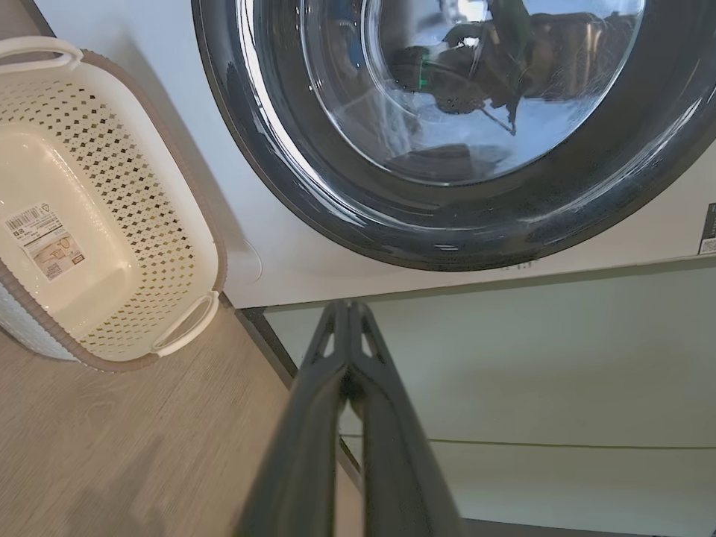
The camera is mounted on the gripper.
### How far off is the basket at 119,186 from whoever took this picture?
Its depth is about 44.9 cm.

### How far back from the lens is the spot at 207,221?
It's about 46.0 cm away.

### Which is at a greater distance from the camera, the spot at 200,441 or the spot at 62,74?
I'd go with the spot at 200,441.

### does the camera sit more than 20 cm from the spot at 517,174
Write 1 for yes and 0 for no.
1

